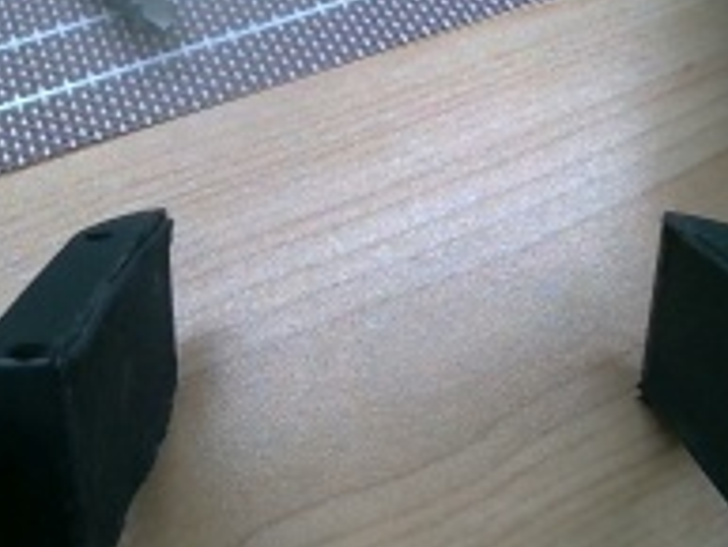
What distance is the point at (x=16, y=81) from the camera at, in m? 0.127
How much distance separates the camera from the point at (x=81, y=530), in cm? 6.9
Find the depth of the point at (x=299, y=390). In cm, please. 10.7
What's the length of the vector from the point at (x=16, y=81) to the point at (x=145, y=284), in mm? 63
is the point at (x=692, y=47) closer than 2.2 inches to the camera no
